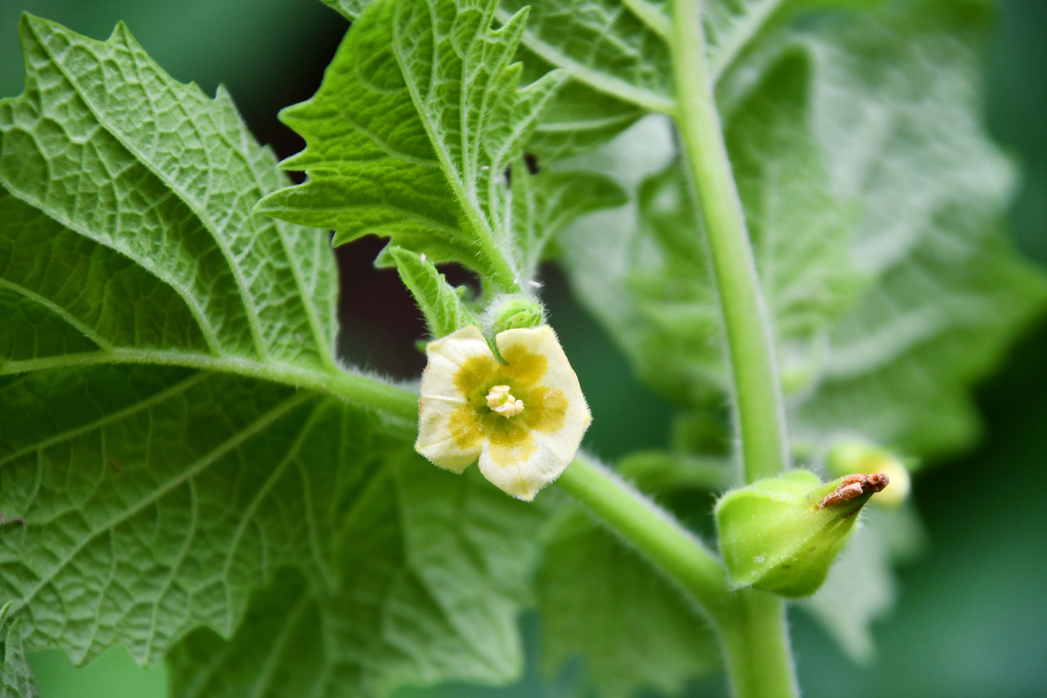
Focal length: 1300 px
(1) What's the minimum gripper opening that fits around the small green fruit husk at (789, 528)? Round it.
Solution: 1 cm.
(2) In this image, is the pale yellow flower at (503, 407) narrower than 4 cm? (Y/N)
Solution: Y.
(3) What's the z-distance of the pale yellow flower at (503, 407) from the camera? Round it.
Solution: 11 cm.
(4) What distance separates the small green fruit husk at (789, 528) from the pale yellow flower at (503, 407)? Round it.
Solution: 3 cm.
